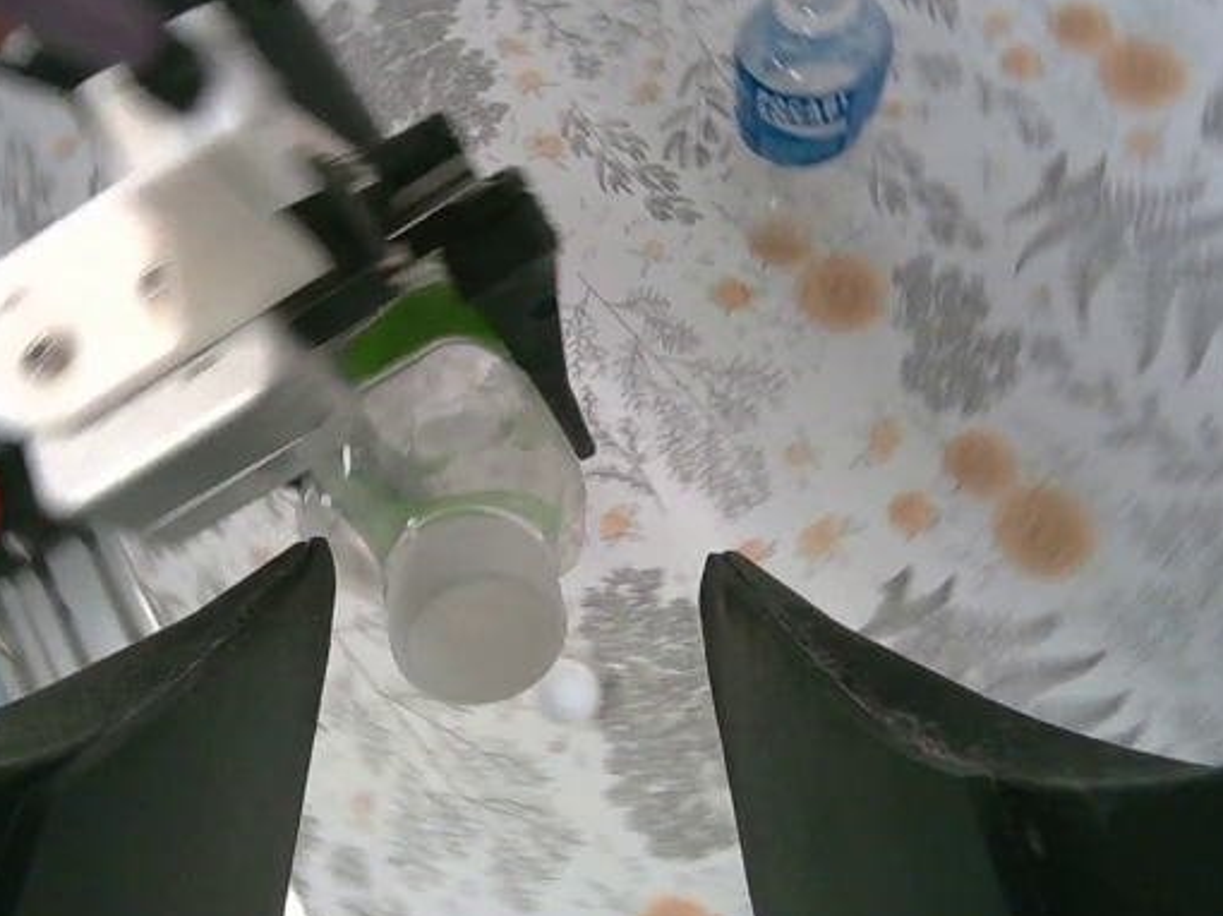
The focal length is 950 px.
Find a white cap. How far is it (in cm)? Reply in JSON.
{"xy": [471, 583], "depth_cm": 16.0}
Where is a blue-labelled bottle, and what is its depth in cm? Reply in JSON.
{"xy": [814, 44], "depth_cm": 36.8}
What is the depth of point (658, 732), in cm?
42.3
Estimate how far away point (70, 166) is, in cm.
59.0
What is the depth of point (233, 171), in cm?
10.4
